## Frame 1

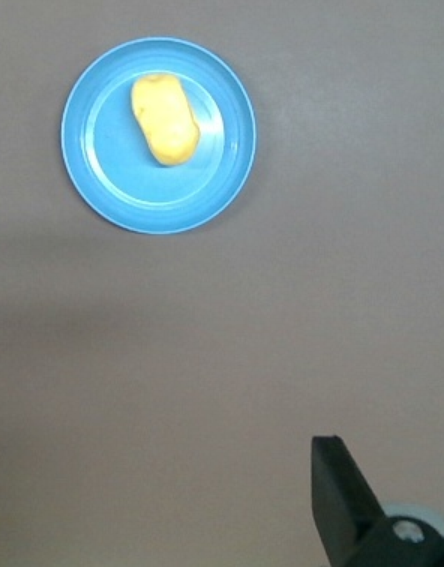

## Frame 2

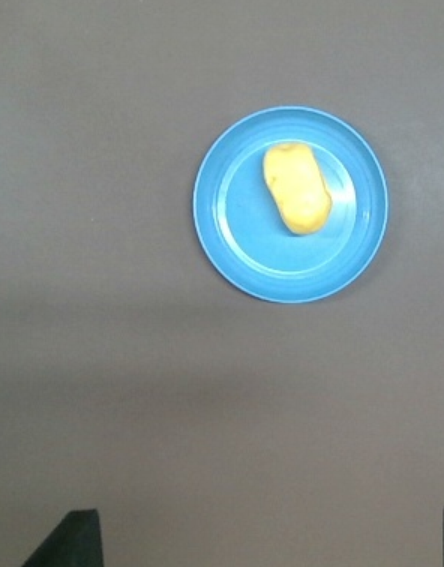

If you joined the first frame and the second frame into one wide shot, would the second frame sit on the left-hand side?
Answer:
yes
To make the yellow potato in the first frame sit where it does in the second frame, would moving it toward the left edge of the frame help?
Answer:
no
